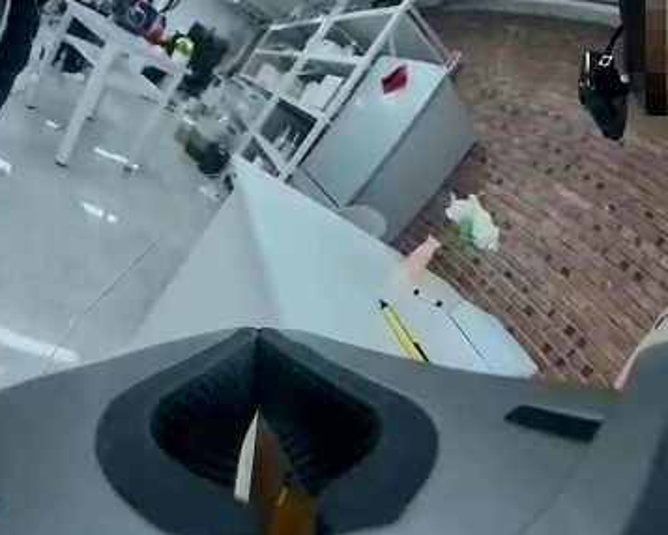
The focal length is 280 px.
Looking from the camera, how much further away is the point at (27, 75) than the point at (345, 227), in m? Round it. 0.2m.
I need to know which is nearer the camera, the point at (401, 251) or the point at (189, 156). The point at (401, 251).
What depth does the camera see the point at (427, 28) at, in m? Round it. 1.5m.
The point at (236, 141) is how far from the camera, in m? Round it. 2.4m.
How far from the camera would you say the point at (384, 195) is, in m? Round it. 1.5m.
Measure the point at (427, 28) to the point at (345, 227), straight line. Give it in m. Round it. 1.6m.
